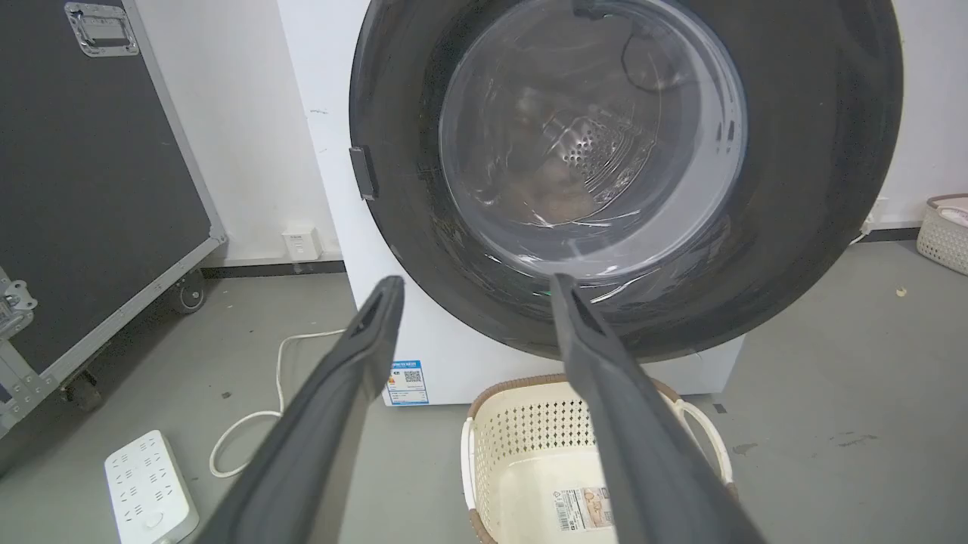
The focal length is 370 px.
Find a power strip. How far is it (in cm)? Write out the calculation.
Pixel: (156, 514)
Opposite edges: (112, 508), (182, 479)
Size in pixels = sqrt((182 - 112)^2 + (508 - 479)^2) = 76 px
Real size: about 11.1 cm
Distance from the camera = focal length * real size / size in pixels = 370 * 11.1 / 76 = 54.0 cm
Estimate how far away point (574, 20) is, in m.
0.387
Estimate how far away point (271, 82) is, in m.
0.913
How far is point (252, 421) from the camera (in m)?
0.714
